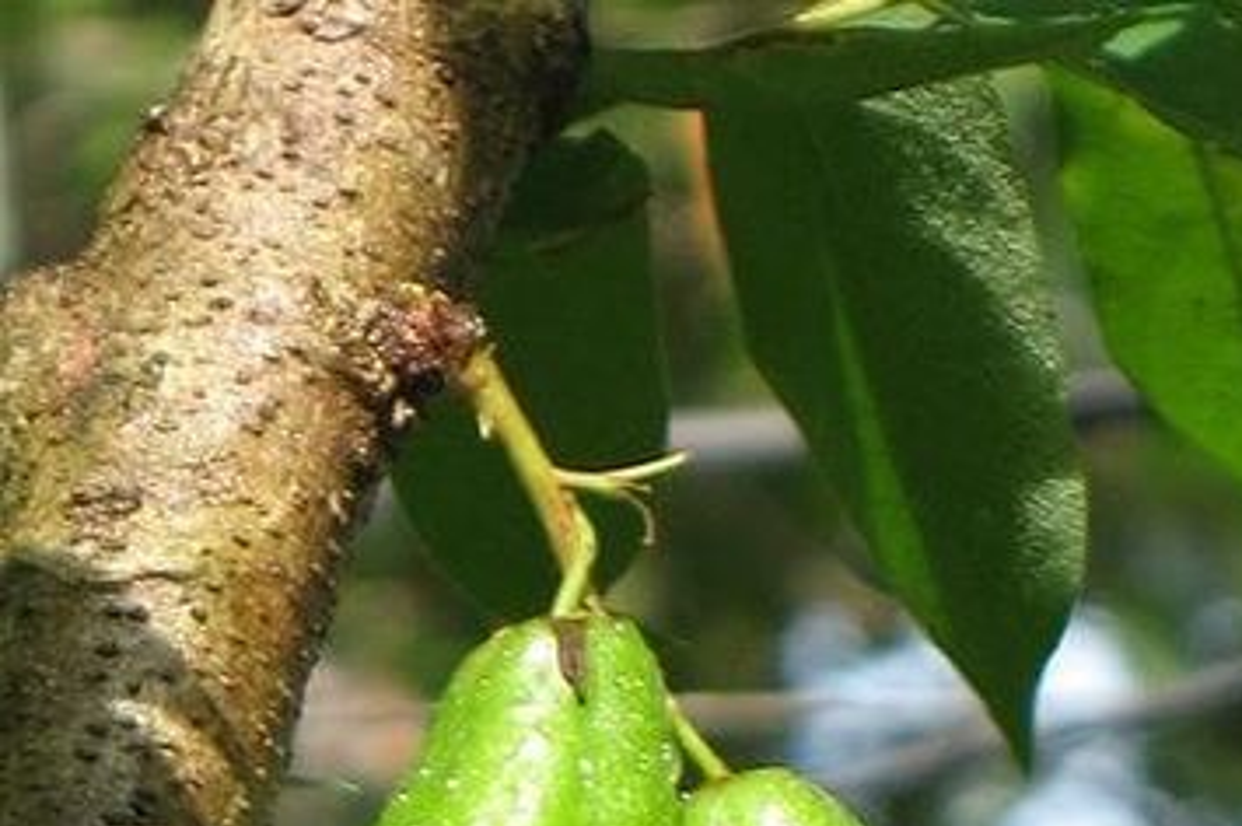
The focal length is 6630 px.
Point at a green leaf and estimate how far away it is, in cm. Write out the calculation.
Position in the image: (914, 355)
Edge pixels: (830, 110), (1026, 740)
Size in pixels = sqrt((1026 - 830)**2 + (740 - 110)**2) = 660 px
Actual size ~ 6.8 cm
Distance = focal length * actual size / size in pixels = 6630 * 6.8 / 660 = 68.3 cm
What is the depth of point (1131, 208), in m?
0.716
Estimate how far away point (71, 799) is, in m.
0.571
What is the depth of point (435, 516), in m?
0.685
